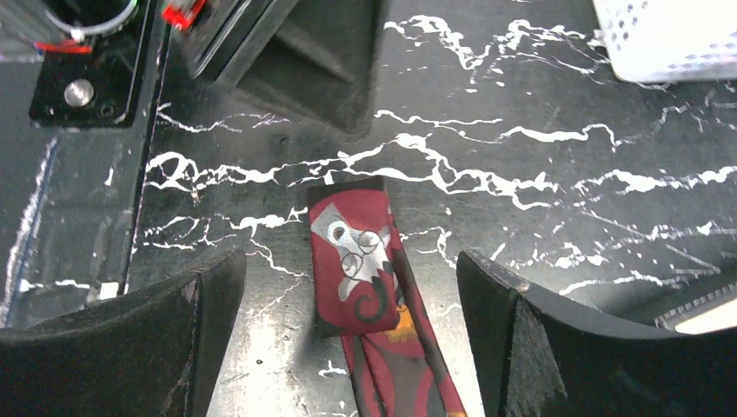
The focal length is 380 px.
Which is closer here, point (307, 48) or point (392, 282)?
point (307, 48)

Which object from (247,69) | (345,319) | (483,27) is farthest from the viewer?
(483,27)

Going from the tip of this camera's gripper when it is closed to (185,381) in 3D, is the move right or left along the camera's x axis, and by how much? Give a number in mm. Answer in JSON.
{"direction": "left", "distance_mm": 42}

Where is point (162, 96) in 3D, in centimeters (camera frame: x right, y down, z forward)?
(-15.3, -8.6, 27.7)

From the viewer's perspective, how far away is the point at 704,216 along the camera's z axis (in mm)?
258

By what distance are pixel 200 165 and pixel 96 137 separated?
0.083 m

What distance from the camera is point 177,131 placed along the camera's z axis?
0.882 ft

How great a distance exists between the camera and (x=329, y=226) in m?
0.199

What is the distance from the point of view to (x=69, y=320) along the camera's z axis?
0.257 feet

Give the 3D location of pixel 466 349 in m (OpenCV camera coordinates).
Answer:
(0.059, 0.084, 0.230)

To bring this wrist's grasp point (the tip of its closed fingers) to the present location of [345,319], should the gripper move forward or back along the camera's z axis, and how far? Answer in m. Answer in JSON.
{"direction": "forward", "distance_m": 0.043}

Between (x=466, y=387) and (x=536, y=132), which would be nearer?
(x=466, y=387)

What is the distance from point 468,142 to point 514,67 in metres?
0.077

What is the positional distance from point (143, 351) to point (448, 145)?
230 mm

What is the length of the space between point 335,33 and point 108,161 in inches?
8.83

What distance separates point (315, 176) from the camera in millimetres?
261

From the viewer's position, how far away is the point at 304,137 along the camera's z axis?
0.269m

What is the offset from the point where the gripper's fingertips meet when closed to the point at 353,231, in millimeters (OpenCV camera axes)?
(0, -8, 49)

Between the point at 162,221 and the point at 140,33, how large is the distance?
0.505 feet

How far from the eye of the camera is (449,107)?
0.279m

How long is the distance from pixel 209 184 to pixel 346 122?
14.2 centimetres

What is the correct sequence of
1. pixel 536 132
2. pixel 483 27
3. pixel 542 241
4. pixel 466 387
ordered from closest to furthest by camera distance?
pixel 466 387
pixel 542 241
pixel 536 132
pixel 483 27

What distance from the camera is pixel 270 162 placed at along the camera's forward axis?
10.36 inches

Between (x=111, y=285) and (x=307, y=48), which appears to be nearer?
(x=307, y=48)

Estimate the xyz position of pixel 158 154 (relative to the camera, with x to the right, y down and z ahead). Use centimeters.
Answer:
(-14.8, -4.1, 26.3)

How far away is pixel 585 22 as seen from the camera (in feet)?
0.997

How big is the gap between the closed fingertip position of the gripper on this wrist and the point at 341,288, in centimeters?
4.9
